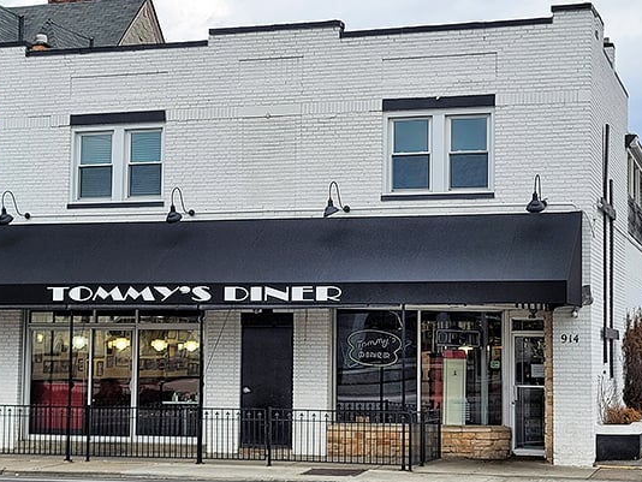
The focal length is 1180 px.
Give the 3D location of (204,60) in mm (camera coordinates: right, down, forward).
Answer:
(-2316, -3600, 23562)

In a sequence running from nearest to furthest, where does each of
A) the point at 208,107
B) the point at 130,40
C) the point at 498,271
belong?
the point at 498,271 < the point at 208,107 < the point at 130,40

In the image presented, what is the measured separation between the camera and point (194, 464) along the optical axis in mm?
20639

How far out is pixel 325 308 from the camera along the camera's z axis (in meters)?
21.2

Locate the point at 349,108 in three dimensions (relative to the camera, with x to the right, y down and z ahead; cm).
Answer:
(54, -254, 2270)

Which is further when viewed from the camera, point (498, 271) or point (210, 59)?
point (210, 59)

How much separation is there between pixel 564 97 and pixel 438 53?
2.51 metres

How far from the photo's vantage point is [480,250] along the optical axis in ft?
67.9

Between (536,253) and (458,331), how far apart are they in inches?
109

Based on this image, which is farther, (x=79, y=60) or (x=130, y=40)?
(x=130, y=40)

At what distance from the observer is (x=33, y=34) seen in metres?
35.1

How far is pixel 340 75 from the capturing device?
22.8m

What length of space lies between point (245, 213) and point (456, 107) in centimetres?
455

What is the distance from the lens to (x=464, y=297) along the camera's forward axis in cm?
1979

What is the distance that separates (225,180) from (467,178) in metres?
4.76

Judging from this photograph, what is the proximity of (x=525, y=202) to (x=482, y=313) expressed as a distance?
2303 mm

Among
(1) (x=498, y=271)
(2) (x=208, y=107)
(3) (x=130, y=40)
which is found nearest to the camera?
(1) (x=498, y=271)

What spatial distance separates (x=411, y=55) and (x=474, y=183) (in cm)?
271

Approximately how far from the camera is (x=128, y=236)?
23.1m

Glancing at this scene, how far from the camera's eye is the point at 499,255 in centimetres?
2041

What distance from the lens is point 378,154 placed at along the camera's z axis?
22.5m

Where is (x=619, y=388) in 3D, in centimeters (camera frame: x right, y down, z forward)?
(648, 321, 2573)

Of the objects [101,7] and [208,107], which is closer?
[208,107]
